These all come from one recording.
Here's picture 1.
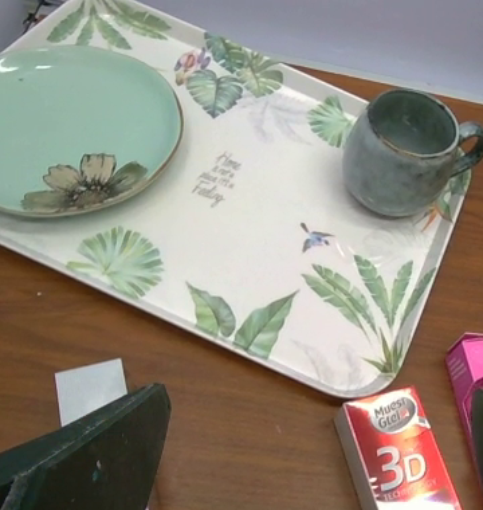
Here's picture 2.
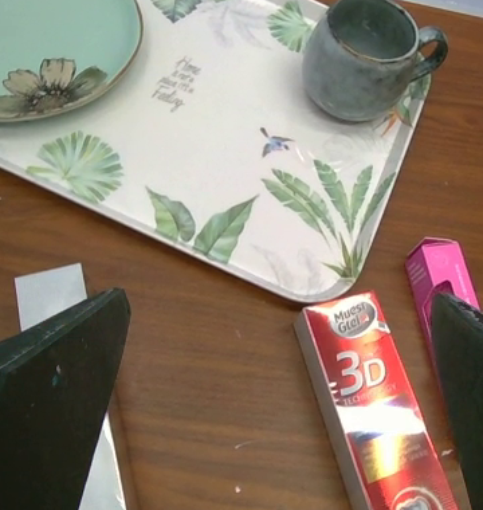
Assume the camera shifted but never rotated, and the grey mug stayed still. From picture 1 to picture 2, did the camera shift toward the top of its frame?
No
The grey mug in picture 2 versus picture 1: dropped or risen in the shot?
Risen
